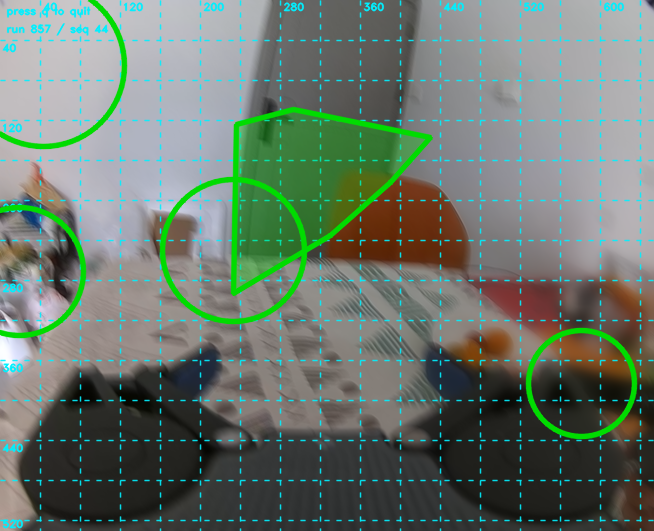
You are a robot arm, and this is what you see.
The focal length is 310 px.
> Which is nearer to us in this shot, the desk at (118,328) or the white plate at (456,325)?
The desk
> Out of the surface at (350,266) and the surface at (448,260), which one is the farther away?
The surface at (448,260)
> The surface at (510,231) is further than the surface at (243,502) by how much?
About 972 mm
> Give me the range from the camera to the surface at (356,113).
About 1631 mm
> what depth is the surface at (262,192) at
About 1660 mm
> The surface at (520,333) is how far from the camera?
About 389 mm
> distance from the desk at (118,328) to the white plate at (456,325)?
About 437 mm
